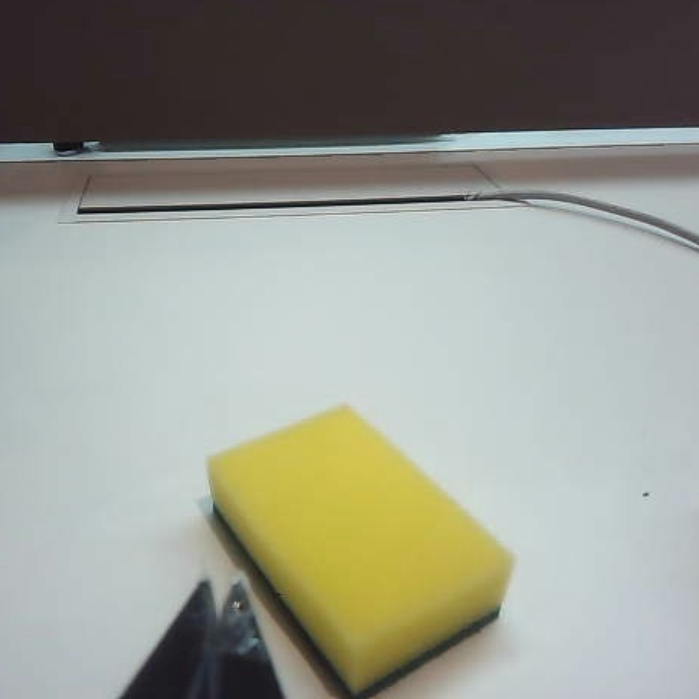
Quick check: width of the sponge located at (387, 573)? Something like 10.4 centimetres.
